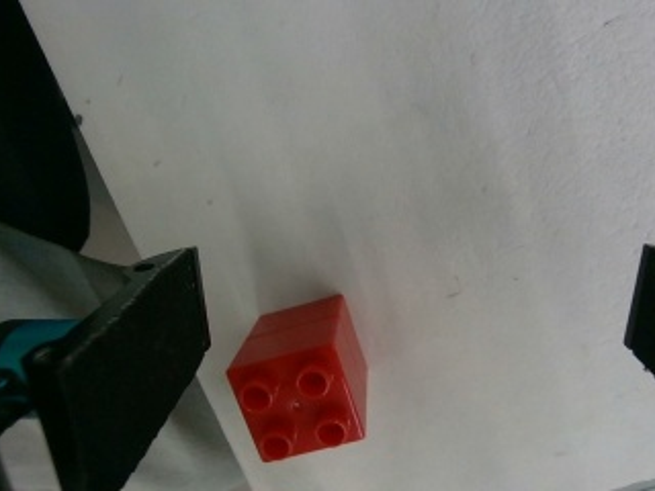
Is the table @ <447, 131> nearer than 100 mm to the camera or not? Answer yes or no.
No
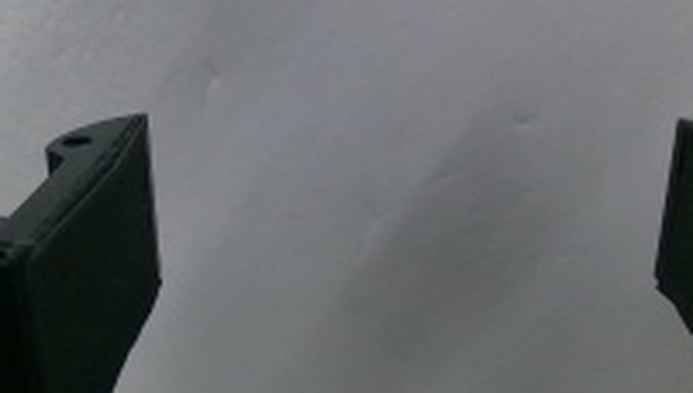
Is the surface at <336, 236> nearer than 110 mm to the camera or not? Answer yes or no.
No
